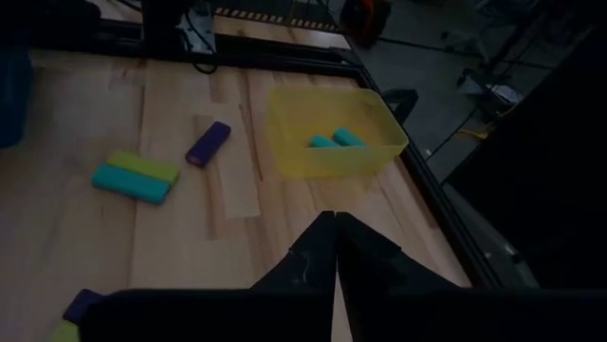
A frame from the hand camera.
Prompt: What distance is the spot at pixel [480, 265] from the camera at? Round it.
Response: 0.39 meters

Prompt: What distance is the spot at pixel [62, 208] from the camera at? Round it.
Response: 0.31 meters

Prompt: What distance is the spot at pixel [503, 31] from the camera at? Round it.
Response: 3.10 meters

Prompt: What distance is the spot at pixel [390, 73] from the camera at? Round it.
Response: 2.49 meters

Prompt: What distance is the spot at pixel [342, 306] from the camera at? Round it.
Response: 0.32 meters

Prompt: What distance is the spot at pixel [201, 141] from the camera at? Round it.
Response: 0.40 meters

